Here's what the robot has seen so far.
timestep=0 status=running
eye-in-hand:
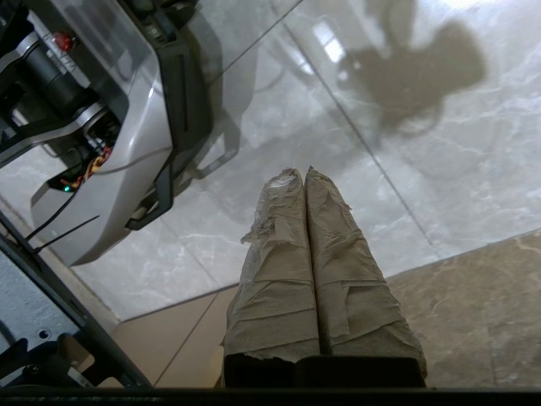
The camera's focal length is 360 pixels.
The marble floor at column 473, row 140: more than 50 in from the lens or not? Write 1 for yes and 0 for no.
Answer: 0
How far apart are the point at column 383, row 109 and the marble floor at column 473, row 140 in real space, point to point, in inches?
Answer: Roughly 6.5 in.
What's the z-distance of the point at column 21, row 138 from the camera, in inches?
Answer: The camera is 26.5 in from the point at column 21, row 138.
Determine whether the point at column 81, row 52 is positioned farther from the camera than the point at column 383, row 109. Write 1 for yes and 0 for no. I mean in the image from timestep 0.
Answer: 0
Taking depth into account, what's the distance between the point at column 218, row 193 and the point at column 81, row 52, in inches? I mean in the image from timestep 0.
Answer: 17.4 in or so.
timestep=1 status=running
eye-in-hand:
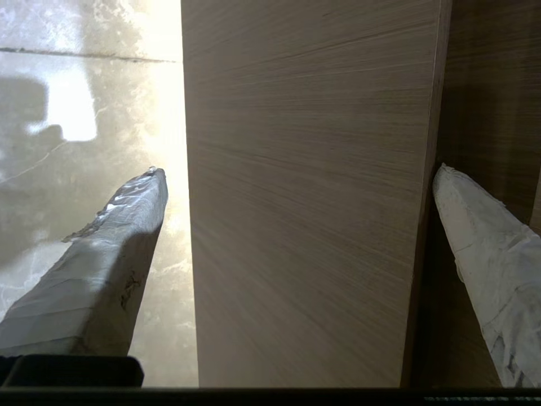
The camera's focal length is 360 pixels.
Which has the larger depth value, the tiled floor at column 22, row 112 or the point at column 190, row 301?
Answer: the point at column 190, row 301
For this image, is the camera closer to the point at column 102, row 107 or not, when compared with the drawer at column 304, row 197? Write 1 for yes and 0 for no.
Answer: 0
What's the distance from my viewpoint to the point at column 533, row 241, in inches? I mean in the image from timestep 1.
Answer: Somewhere near 3.3 in.
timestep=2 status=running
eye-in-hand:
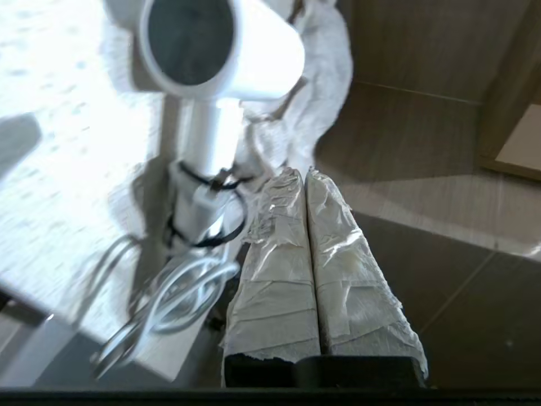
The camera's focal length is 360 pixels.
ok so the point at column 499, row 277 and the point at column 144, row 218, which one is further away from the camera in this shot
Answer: The point at column 499, row 277 is further.
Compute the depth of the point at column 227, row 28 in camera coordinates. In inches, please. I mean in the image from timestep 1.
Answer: Depth: 9.0 in.
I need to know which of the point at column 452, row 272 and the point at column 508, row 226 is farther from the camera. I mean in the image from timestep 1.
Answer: The point at column 452, row 272 lies farther out.
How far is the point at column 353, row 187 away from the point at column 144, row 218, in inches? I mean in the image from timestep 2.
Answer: It comes to 12.7 in.
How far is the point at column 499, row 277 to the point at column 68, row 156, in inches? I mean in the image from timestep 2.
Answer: That's roughly 20.5 in.
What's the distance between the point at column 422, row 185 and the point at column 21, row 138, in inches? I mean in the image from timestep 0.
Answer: The distance is about 30.1 in.
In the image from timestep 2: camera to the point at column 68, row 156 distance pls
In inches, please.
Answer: Maybe 7.3 in.
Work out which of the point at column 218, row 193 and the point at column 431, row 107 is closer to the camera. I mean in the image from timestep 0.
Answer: Pretty sure it's the point at column 431, row 107.
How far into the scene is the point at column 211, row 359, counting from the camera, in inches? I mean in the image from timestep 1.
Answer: 13.6 in.
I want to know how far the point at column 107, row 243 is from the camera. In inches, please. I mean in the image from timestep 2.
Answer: Its depth is about 9.1 in.
